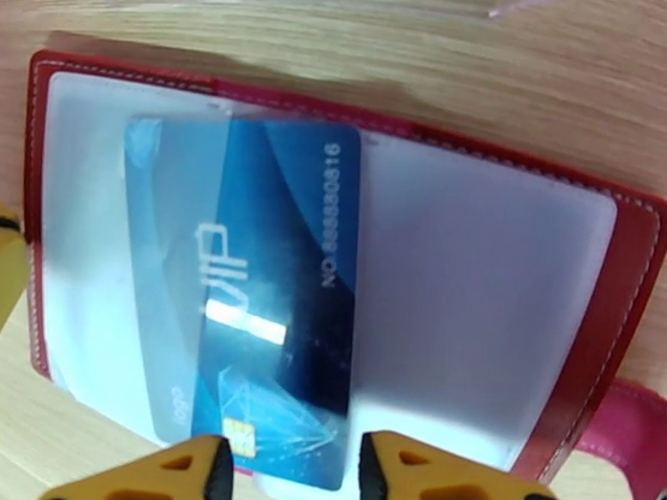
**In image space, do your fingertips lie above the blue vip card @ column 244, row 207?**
No.

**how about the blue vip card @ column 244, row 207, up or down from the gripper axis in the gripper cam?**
Up.

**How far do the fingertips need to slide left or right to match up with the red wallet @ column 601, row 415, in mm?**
Right 66 millimeters.

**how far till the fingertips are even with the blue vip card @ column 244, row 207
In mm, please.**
33 millimeters.

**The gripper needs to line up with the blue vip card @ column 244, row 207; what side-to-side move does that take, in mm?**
Left 11 millimeters.

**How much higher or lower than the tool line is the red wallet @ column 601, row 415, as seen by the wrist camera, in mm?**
Up 4 millimeters.

